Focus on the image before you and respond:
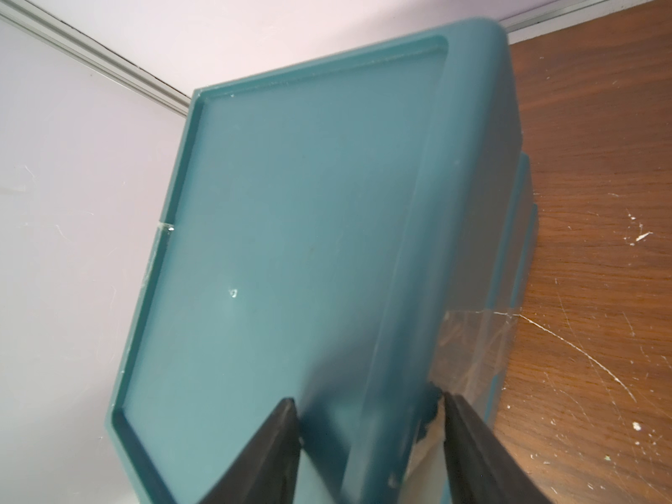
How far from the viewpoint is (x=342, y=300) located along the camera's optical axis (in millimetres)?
94

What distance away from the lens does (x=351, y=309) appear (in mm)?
91

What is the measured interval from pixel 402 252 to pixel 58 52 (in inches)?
26.22

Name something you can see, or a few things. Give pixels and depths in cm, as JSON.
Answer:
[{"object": "teal cabinet", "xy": [295, 219], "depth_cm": 11.5}]

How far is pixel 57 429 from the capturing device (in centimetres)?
49.5

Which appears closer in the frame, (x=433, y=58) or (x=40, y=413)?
(x=433, y=58)

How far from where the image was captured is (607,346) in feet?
0.679

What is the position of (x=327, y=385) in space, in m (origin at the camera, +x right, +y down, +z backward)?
(-0.002, 0.040, -0.091)

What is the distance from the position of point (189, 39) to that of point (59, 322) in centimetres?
46.3

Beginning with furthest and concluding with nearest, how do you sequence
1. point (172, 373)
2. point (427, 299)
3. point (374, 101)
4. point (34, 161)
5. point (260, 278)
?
point (34, 161) → point (172, 373) → point (260, 278) → point (374, 101) → point (427, 299)

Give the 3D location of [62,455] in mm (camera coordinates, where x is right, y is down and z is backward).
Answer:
(-450, 314, -500)

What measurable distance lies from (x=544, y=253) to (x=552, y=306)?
0.045 metres

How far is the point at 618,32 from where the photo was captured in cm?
24.3

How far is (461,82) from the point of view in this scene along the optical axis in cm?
7.7

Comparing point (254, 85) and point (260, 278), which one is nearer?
point (260, 278)

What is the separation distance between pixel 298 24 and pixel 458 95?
0.359 meters

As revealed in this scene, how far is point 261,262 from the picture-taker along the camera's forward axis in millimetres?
124

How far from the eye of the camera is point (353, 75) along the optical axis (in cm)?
10.8
